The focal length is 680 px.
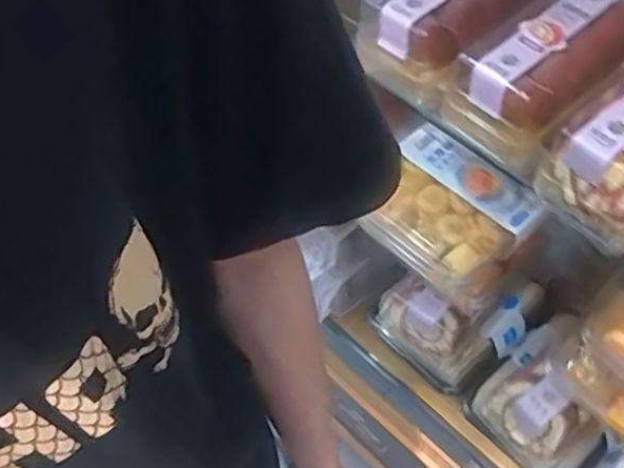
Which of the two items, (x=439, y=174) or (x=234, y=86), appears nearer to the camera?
(x=234, y=86)

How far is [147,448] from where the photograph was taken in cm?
27.8

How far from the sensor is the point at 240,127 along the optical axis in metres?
0.286

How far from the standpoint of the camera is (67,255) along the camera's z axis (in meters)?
0.224

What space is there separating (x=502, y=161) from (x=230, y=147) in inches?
14.64

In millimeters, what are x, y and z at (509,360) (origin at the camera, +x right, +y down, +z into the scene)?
(227, 145, 755)

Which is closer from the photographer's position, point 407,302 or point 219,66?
point 219,66

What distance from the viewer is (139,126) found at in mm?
245

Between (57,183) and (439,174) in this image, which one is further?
(439,174)

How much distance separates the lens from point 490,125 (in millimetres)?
595

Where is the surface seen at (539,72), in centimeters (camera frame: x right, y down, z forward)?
(20.0, -14.2, 59.5)

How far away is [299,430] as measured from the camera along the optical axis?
496mm

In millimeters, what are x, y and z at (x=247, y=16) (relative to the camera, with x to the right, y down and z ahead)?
(-21, -77, 259)

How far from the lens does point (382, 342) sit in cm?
85.6

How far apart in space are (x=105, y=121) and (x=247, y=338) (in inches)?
9.16

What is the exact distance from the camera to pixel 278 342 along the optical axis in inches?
17.38

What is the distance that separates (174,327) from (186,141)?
73mm

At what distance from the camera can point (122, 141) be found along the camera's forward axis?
0.785 feet

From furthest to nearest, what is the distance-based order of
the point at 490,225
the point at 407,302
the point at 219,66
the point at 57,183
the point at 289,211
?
the point at 407,302 → the point at 490,225 → the point at 289,211 → the point at 219,66 → the point at 57,183

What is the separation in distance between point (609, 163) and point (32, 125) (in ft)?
1.426

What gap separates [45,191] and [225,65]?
0.279 ft

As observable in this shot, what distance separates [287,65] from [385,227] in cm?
40.4

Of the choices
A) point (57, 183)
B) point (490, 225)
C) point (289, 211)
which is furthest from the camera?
point (490, 225)
